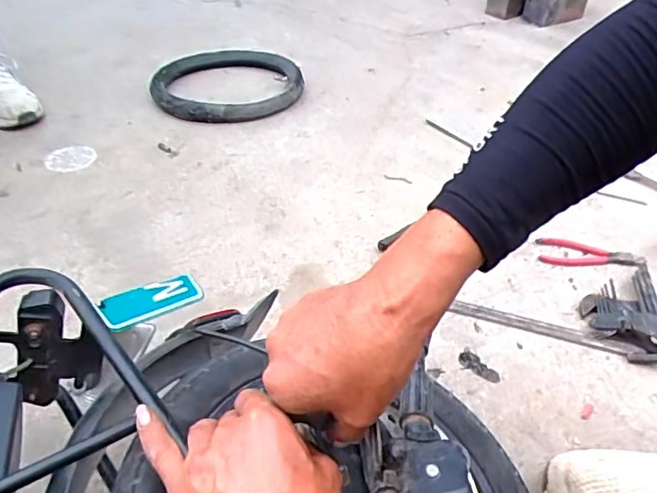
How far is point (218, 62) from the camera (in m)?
1.121
